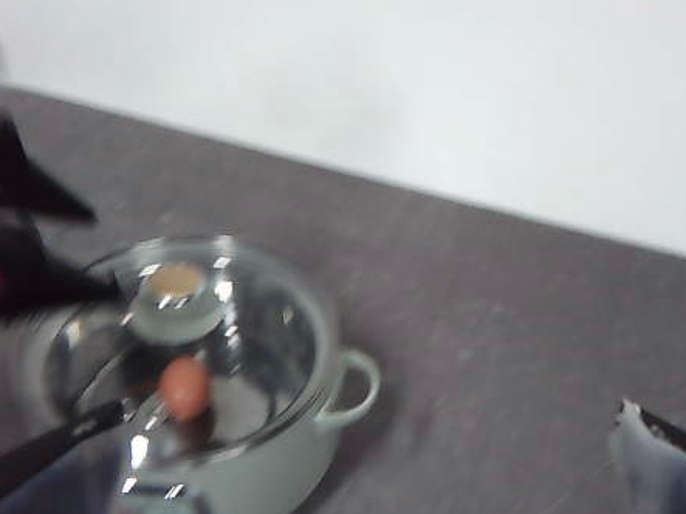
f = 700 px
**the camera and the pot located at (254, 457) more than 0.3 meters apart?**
yes

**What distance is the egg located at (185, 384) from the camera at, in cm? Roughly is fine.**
From where the picture was taken, the egg located at (185, 384) is about 54 centimeters away.

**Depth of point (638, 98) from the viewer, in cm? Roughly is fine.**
The camera sees point (638, 98) at a depth of 77 centimeters.

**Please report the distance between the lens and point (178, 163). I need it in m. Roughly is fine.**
The distance from the camera to point (178, 163) is 0.97 meters.

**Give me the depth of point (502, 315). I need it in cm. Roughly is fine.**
Point (502, 315) lies at roughly 76 centimeters from the camera.

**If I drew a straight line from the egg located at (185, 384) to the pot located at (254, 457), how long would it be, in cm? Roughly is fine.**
Going straight from the egg located at (185, 384) to the pot located at (254, 457) covers 10 centimeters.

